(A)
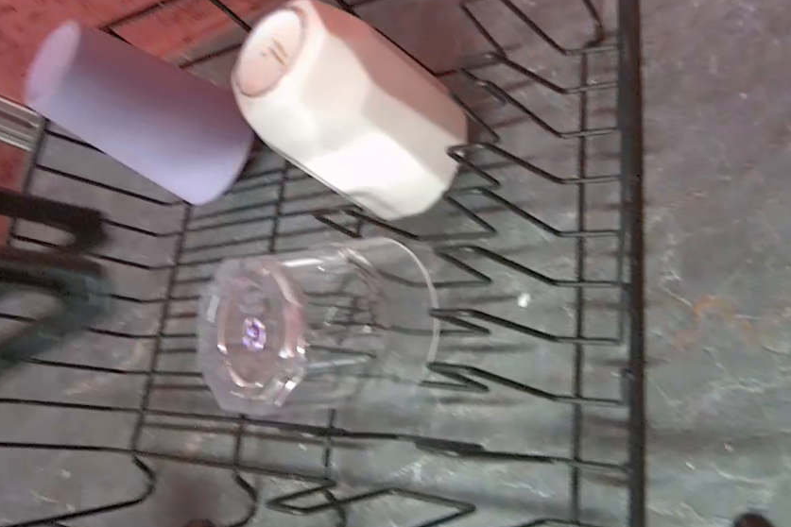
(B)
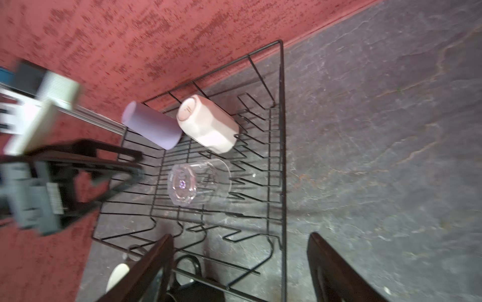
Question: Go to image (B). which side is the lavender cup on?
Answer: left

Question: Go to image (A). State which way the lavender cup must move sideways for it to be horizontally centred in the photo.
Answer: right

